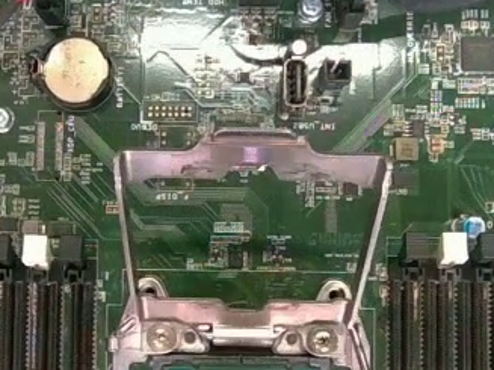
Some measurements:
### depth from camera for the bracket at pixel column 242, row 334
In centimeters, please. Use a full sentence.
The range from the camera to the bracket at pixel column 242, row 334 is 17.3 centimeters.

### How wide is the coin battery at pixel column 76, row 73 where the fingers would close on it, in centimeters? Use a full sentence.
To fit around the coin battery at pixel column 76, row 73, the fingers should spread 2.4 centimeters.

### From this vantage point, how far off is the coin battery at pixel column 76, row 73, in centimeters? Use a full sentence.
The estimated depth of the coin battery at pixel column 76, row 73 from the camera is 17.8 centimeters.

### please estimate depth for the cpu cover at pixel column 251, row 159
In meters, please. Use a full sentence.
The z-distance from the camera to the cpu cover at pixel column 251, row 159 is 0.170 meters.

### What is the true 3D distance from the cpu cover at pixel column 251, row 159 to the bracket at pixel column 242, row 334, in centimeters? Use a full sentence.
In the real scene, the cpu cover at pixel column 251, row 159 and the bracket at pixel column 242, row 334 are separated by 5.0 centimeters, point to point.

